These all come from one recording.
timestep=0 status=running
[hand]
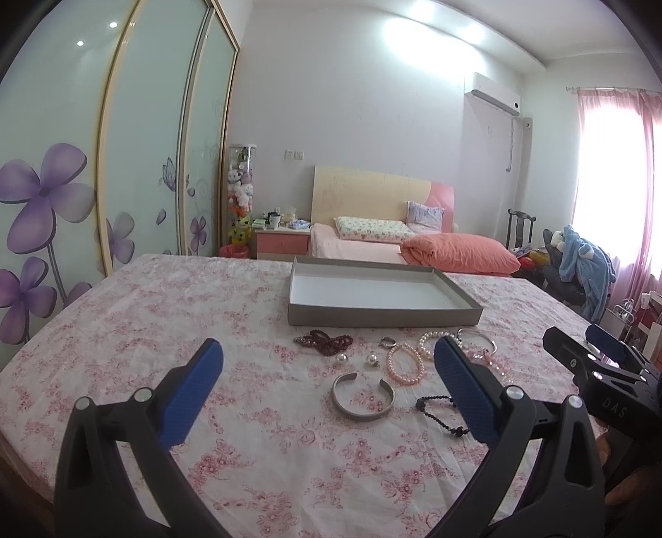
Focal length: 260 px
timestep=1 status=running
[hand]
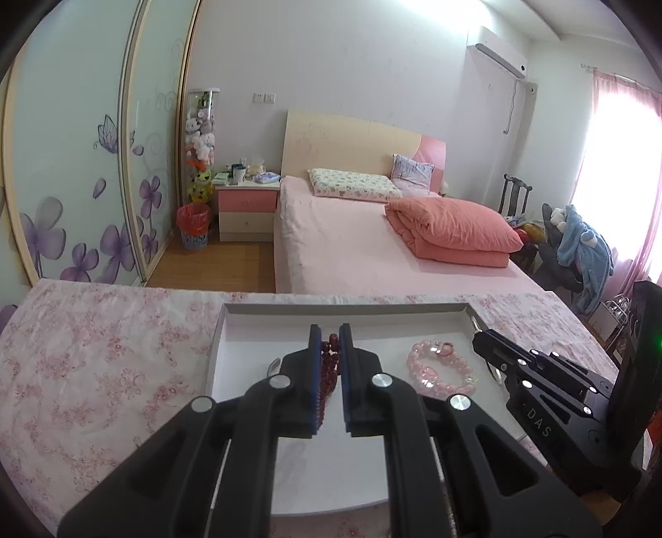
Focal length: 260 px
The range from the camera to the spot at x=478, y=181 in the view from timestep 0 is 247.3 cm.
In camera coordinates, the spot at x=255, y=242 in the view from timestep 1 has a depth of 191.0 cm.
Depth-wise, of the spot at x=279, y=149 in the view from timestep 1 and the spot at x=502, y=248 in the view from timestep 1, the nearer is the spot at x=502, y=248 in the view from timestep 1.
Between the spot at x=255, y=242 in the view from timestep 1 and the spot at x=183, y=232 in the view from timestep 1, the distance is 57.4 cm.
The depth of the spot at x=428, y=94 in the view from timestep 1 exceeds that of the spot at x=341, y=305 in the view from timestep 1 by 150.6 cm.
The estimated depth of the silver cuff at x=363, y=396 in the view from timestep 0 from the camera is 24.2 cm.
